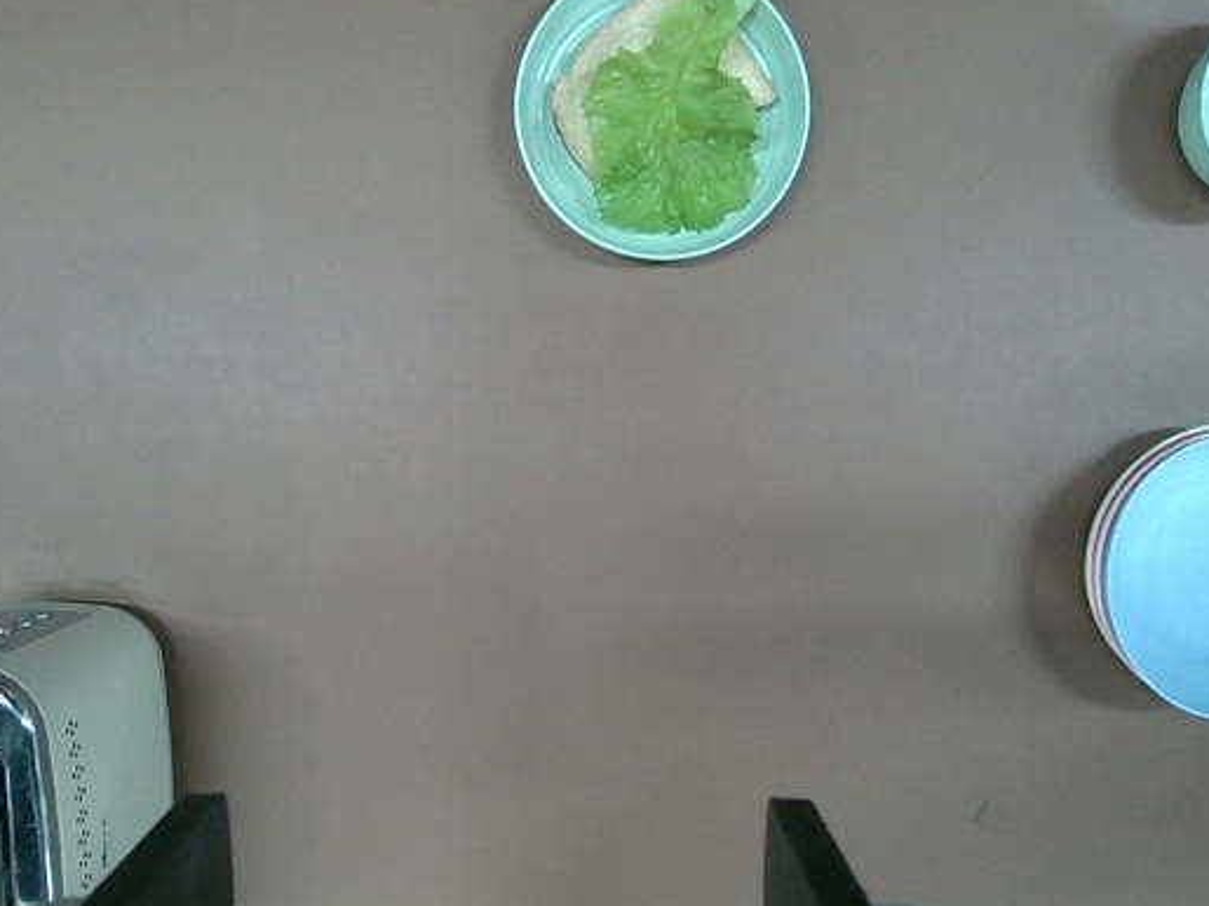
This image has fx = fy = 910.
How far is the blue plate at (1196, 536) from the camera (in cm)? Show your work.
True span: about 20.2 cm
Opposite edges: (1194, 430), (1194, 714)
Apparent span = 714 - 430 = 284 px
Depth = focal length * true span / apparent span = 910 * 20.2 / 284 = 64.7 cm
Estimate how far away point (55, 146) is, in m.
0.621
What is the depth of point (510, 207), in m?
0.632
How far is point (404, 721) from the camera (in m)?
0.665
